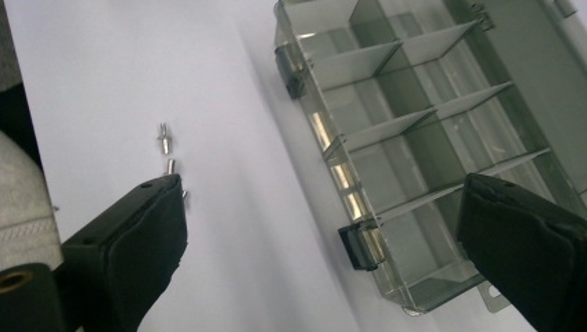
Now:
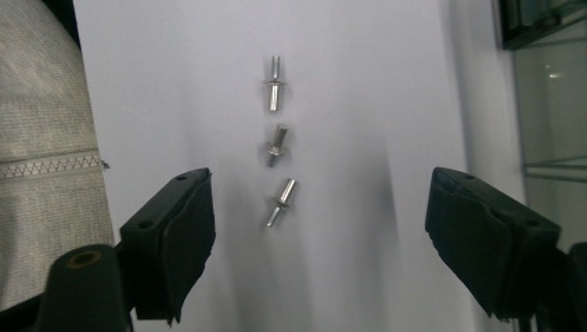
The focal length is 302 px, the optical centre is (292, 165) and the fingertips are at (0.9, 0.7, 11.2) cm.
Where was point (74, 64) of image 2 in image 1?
[22, 162]
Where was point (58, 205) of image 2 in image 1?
[12, 263]
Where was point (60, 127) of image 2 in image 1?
[13, 206]
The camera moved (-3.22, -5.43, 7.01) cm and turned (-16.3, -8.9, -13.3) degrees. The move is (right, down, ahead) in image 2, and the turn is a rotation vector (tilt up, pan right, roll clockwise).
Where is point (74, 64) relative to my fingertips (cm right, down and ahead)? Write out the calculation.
In image 1: (22, 162)
Lens distortion: small
With the camera's turn undone = (22, 162) rotated by (16.3, 8.9, 13.3) degrees = (98, 24)
Disparity in y = 24 − 64 = -40 px
Pixels from centre = 24 − 165 = -141 px
Depth = (focal length × move down − pixels from centre × move ahead) ÷ disparity = (302 × (-5.43) − (-141) × 7.01) ÷ (-40) = (-1639.86 − (-988.41)) ÷ (-40) = -651.45 ÷ (-40) = 16.3 cm
Right of the camera ≈ -12.0 cm
Down from the camera ≈ -5.5 cm
From the fingertips = (right, down, depth) − fingertips = (-12.0, -5.5, 16.3) − (0.9, 0.7, 11.2) = (-12.9, -6.2, 5.1) cm
Between the fingers? no
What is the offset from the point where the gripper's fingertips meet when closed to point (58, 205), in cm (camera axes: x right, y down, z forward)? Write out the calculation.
In image 1: (12, 263)
Lens distortion: small
With the camera's turn undone = (12, 263) rotated by (16.3, 8.9, 13.3) degrees = (89, 116)
Disparity in y = 116 − 205 = -89 px
Pixels from centre = 116 − 165 = -49 px
Depth = (focal length × move down − pixels from centre × move ahead) ÷ disparity = (302 × (-5.43) − (-49) × 7.01) ÷ (-89) = (-1639.86 − (-343.49)) ÷ (-89) = -1296.37 ÷ (-89) = 14.6 cm
Right of the camera = (x − centre x) × depth ÷ focal length = (58 − 292) × 14.6 ÷ 302 = -11.3 cm
Down from the camera = (y − centre y) × depth ÷ focal length = (205 − 165) × 14.6 ÷ 302 = 1.9 cm
From the fingertips = (right, down, depth) − fingertips = (-11.3, 1.9, 14.6) − (0.9, 0.7, 11.2) = (-12.2, 1.2, 3.4) cm
Between the fingers? no
